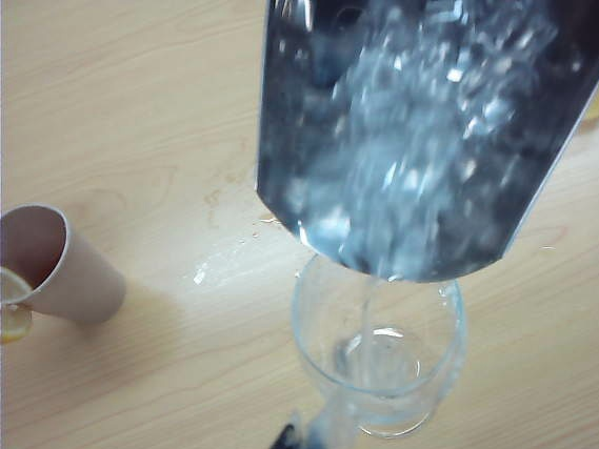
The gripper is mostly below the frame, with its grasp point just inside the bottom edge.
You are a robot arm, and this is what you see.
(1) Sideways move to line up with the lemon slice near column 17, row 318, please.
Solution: left: 8.3 in
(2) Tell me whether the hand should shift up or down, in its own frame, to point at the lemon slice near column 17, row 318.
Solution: down
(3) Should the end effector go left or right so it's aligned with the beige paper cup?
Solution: left
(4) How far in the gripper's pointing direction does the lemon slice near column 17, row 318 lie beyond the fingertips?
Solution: around 7.6 in
